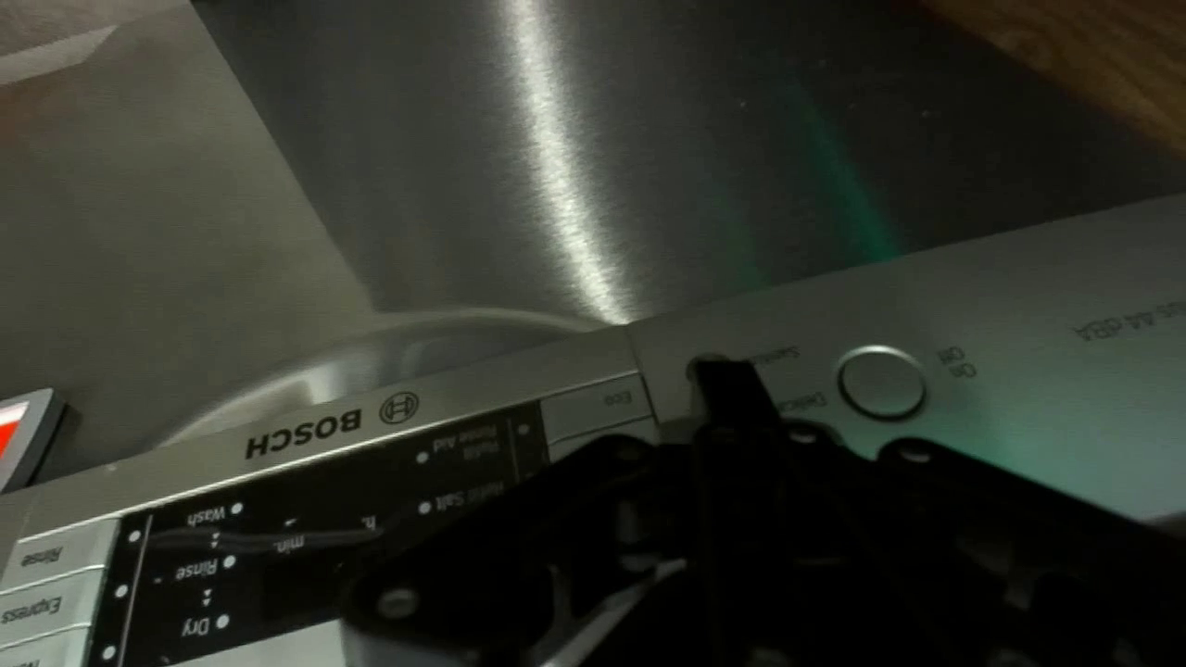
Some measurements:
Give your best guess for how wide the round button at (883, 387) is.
The round button at (883, 387): about 2 cm.
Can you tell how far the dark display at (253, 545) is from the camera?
Its depth is about 17 cm.
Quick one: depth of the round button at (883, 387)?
17 cm.
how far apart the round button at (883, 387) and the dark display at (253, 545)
They're about 17 cm apart.
